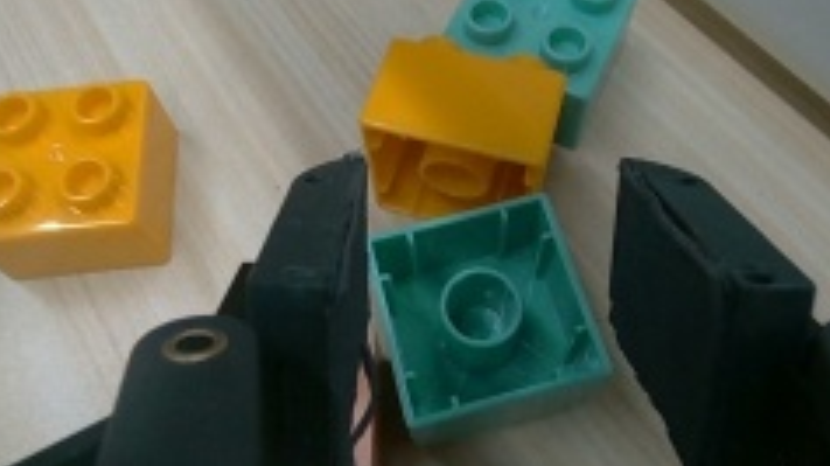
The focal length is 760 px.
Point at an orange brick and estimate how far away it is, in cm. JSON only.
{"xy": [68, 208], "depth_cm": 13.4}
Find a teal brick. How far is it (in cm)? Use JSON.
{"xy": [481, 299], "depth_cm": 12.4}
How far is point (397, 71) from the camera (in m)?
0.13
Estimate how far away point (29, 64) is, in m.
0.17
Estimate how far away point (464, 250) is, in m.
0.13
